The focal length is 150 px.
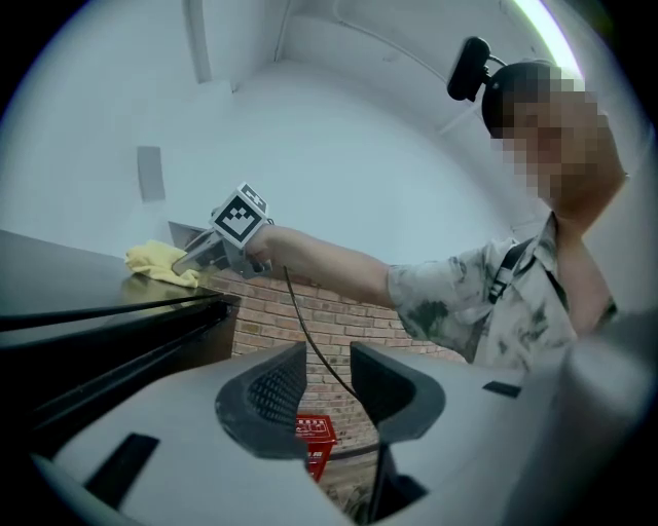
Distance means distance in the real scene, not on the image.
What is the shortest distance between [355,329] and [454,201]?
132.2 cm

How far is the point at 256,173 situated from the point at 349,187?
44.2cm

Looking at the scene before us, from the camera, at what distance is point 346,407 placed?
766 millimetres

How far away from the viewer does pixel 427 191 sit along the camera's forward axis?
3.058ft

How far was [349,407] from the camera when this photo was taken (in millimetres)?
770

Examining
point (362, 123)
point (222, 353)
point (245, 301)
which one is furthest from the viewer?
point (362, 123)

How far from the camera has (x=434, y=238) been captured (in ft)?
2.984

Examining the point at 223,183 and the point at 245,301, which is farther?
the point at 245,301

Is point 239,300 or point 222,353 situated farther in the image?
point 239,300

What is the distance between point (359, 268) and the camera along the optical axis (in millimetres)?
277

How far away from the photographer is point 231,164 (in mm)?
555

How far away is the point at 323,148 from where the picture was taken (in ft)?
2.304

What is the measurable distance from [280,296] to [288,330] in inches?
6.97

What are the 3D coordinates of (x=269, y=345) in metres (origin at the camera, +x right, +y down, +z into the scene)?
(-0.295, 0.403, 0.694)

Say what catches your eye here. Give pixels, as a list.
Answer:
- red crate (315, 437)

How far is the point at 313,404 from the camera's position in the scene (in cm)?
71.1

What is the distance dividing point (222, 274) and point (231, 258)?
564mm

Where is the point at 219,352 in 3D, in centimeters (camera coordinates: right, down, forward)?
(-16.7, 13.4, 18.8)
